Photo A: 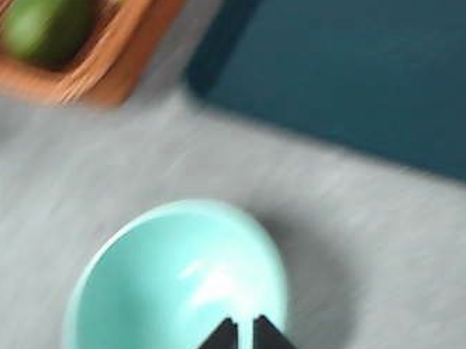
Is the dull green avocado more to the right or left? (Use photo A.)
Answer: left
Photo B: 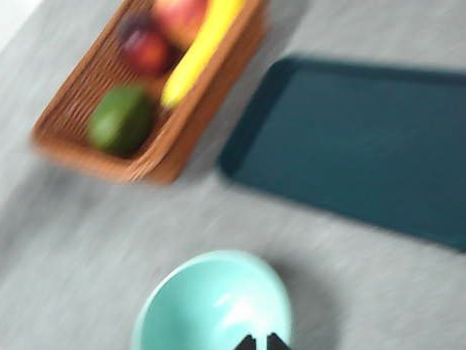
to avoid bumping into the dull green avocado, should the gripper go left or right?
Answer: right
